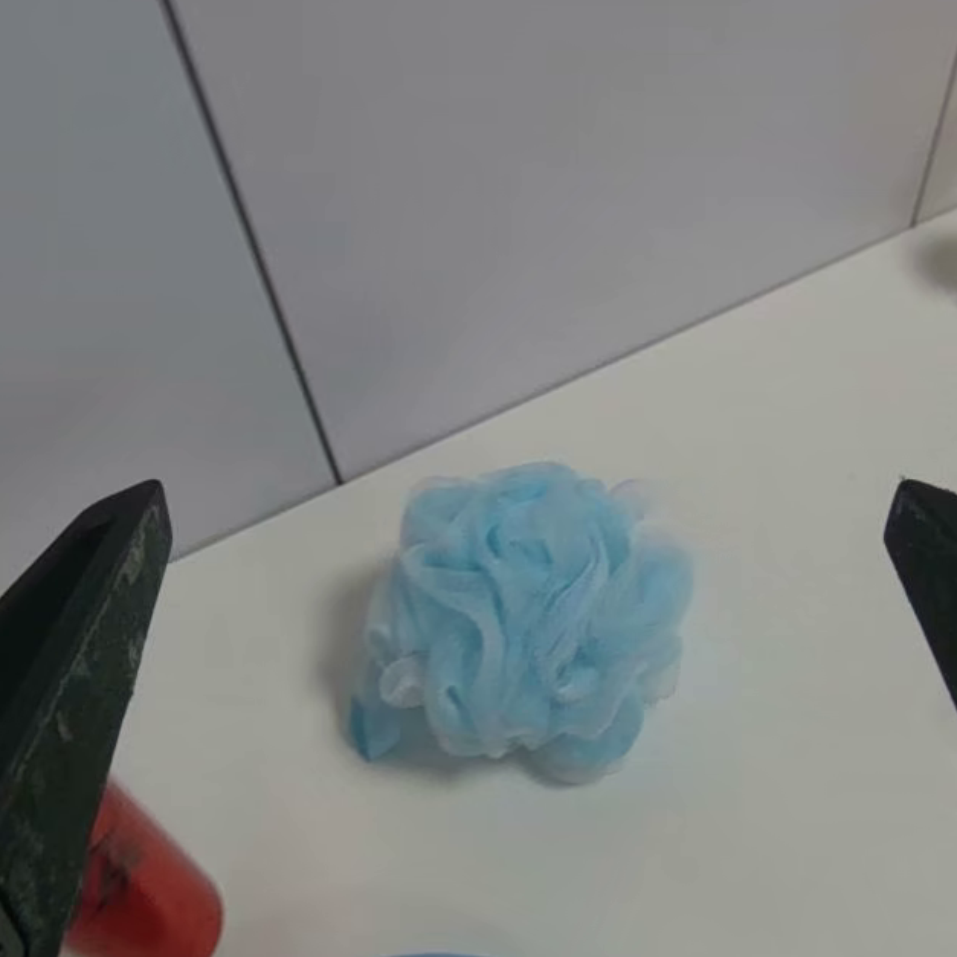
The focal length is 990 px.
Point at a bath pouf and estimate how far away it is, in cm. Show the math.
Location: (525, 618)
Edges: (372, 597), (683, 649)
Size in the image = √((683 - 372)² + (649 - 597)²) = 315 px
Actual size ≈ 13.3 cm
Distance = focal length · actual size / size in the image = 990 · 13.3 / 315 = 41.8 cm
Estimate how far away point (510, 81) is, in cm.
44.7
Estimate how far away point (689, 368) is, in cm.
59.3
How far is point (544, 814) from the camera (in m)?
0.439
